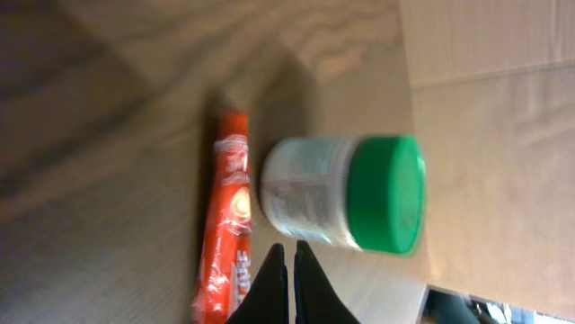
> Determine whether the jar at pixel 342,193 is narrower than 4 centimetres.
No.
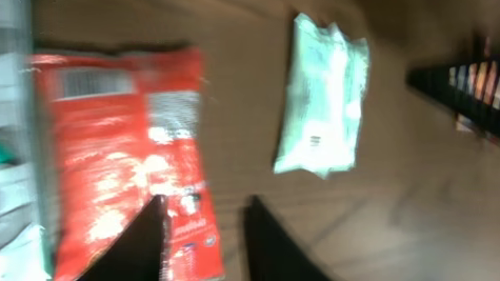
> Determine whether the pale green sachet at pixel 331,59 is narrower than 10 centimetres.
Yes.
